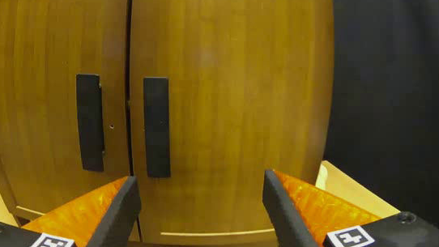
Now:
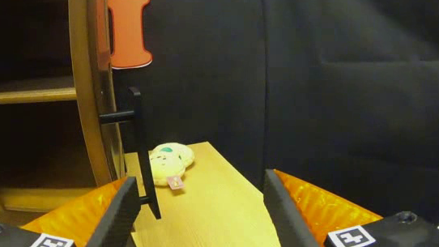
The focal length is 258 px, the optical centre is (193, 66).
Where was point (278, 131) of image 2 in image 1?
[392, 155]
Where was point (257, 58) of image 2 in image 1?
[384, 80]
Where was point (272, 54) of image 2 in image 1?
[398, 77]
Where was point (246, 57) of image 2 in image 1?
[375, 78]
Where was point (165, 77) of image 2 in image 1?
hidden
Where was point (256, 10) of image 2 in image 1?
[386, 31]
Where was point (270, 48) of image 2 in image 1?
[396, 71]
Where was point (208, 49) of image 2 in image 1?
[344, 67]
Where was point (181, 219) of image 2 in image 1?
hidden
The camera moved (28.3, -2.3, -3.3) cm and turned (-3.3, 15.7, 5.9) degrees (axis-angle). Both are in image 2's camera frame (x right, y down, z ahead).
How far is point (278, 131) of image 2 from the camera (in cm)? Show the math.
In image 1: (392, 155)
Lens distortion: too large to triangulate
Depth by eye ≈ 112.7 cm
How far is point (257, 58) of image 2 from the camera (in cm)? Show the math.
In image 1: (384, 80)
Lens distortion: too large to triangulate
Depth by eye ≈ 117.7 cm
